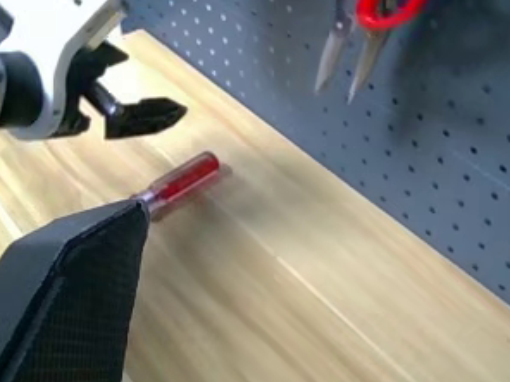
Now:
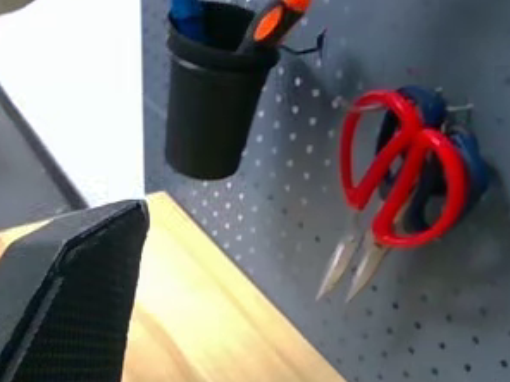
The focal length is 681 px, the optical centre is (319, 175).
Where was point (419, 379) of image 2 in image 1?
[425, 172]
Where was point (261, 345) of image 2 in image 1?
[264, 165]
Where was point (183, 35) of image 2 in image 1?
out of view
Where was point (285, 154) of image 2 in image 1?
out of view
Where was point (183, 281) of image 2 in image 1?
hidden
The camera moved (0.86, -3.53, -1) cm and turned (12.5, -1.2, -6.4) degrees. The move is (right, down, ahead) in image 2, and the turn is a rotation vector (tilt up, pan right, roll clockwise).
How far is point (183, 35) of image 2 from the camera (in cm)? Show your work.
Match in image 1: out of view, so can't triangulate
Estimated depth ≈ 44.3 cm
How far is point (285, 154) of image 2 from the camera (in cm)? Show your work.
Match in image 1: out of view, so can't triangulate
Estimated depth ≈ 57.4 cm
